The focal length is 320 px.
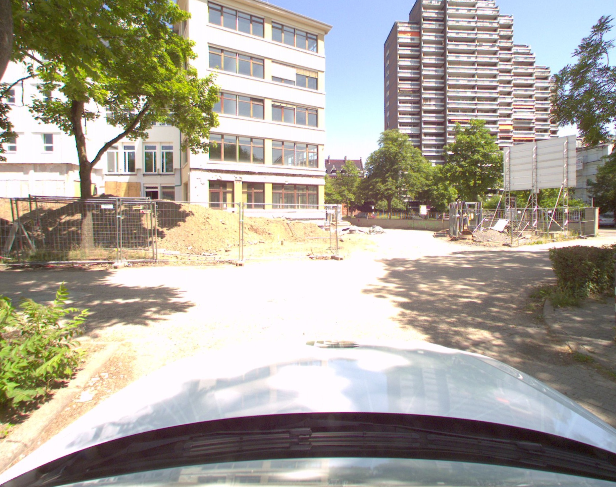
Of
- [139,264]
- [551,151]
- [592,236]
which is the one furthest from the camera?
[551,151]

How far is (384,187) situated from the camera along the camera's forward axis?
40.6 meters

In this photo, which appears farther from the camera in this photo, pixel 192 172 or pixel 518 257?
pixel 192 172

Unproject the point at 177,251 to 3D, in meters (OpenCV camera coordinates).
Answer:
(-5.00, 0.27, 12.73)

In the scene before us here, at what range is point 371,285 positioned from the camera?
734 cm

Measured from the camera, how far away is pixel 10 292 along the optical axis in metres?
2.69

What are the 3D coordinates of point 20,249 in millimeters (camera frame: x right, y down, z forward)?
(-10225, 176, 12165)

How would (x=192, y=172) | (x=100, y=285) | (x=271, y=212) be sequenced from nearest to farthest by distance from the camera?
(x=100, y=285) → (x=192, y=172) → (x=271, y=212)

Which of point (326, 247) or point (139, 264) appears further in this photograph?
point (326, 247)

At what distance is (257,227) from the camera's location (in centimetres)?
1995

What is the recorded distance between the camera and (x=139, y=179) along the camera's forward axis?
109 feet

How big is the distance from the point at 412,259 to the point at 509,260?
3.32m

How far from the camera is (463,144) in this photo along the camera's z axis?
1213 inches

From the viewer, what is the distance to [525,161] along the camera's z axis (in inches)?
913

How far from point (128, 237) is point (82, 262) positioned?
395cm

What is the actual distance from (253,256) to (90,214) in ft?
17.8

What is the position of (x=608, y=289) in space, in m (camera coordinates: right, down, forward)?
(5.70, 0.85, 5.84)

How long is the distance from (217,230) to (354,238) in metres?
9.58

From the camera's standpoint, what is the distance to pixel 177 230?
48.7 feet

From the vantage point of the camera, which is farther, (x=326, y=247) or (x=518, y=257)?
(x=326, y=247)

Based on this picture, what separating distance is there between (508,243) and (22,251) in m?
20.9

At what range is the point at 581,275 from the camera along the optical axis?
5612mm

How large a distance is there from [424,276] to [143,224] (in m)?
11.9
